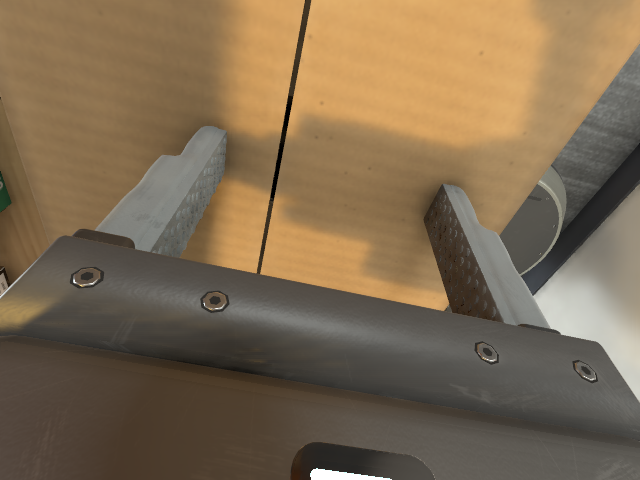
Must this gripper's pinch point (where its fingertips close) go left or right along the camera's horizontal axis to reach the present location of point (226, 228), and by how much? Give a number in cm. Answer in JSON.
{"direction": "left", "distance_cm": 5.0}

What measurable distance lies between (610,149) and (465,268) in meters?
1.424

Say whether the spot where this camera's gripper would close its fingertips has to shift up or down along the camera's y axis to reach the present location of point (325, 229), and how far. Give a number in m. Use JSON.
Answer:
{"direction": "down", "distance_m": 0.022}

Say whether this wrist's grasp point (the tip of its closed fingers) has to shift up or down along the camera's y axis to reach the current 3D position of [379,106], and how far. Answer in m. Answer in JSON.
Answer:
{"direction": "up", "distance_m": 0.023}

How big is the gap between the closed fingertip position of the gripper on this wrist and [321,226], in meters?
0.026

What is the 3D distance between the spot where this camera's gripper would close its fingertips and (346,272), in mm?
57

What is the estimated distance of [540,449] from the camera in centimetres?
5.3

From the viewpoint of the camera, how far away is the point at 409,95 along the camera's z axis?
0.127m

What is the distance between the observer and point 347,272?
18.5 cm

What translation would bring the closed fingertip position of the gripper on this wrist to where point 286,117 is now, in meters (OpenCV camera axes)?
(-0.027, -0.052, 0.074)

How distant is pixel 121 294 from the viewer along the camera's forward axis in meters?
0.057

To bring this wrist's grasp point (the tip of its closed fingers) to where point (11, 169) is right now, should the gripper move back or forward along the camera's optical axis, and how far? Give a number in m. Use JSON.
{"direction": "forward", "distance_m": 0.112}

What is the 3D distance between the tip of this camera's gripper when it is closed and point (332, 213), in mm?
18

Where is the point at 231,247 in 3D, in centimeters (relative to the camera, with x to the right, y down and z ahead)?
(-4.4, 0.4, 17.6)

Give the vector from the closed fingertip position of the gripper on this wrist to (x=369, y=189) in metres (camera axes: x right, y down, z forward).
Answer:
(0.016, 0.005, 0.002)

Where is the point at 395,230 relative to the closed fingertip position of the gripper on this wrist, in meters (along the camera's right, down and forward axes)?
(0.030, 0.022, 0.016)

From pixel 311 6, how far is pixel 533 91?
0.082m

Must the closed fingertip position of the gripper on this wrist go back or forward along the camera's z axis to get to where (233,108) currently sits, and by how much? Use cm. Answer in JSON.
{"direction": "back", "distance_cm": 1.8}

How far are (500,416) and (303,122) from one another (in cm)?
11.3

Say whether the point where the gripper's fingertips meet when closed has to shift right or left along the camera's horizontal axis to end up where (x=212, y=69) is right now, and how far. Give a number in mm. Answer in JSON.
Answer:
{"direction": "left", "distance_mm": 43}
